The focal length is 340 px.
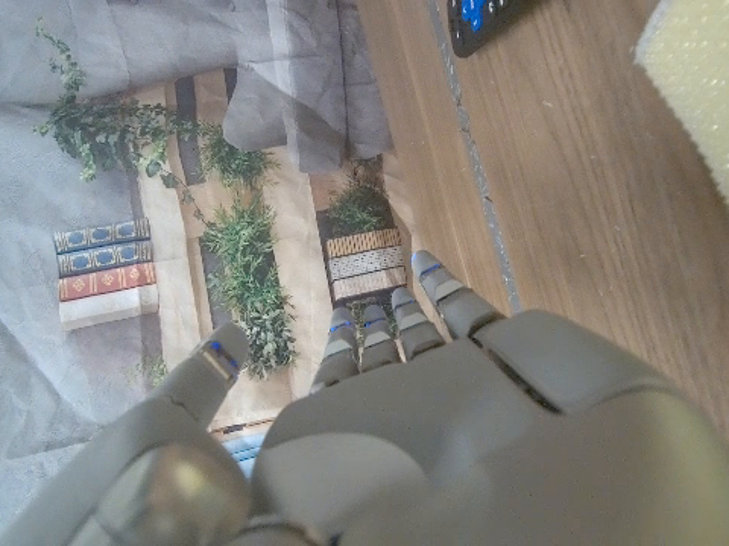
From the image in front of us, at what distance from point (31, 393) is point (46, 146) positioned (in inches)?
13.26

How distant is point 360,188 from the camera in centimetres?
54.1

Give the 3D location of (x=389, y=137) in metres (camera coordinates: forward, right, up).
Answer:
(0.562, 0.041, 0.204)

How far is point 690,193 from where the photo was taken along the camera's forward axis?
131 mm

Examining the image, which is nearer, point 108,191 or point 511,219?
point 511,219

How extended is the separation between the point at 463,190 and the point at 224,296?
1.252 feet

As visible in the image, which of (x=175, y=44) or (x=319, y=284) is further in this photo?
(x=175, y=44)

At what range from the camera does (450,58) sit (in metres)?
0.294

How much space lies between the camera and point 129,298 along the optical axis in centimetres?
51.0

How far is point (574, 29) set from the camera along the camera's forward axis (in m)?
0.165

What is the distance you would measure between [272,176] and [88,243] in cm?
29.1

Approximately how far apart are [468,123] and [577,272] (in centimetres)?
15.1

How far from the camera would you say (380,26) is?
0.472 meters

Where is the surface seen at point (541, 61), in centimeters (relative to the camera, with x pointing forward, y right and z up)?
(19.1, 9.8, 10.8)

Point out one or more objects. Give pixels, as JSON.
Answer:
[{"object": "remote", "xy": [488, 18]}]

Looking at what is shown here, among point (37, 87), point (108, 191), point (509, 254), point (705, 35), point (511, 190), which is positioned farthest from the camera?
point (37, 87)

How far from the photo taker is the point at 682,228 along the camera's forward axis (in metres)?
0.137

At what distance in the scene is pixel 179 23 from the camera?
1.878ft
